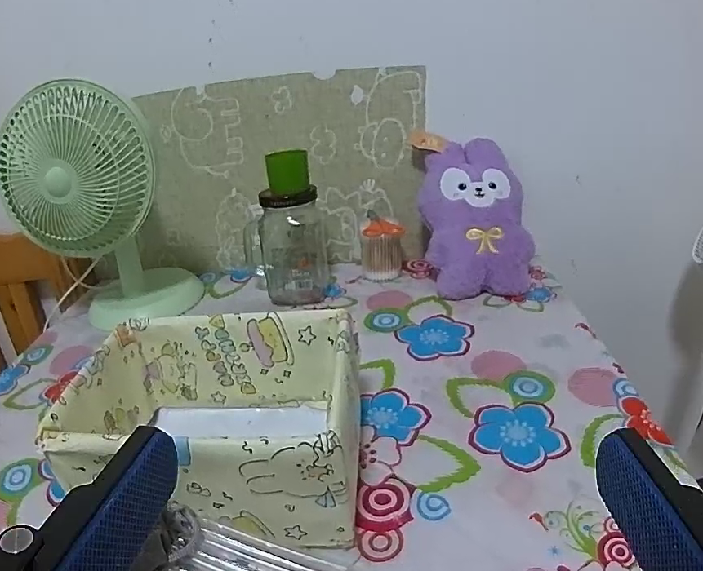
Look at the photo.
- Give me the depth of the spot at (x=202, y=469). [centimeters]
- 26 cm.
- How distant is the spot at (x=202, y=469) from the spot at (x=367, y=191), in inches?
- 21 in.
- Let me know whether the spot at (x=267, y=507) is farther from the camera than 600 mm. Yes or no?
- No.
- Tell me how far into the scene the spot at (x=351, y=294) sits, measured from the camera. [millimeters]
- 649 mm.
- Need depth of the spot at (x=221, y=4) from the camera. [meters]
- 0.61 m.
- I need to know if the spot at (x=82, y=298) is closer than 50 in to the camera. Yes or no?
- Yes.
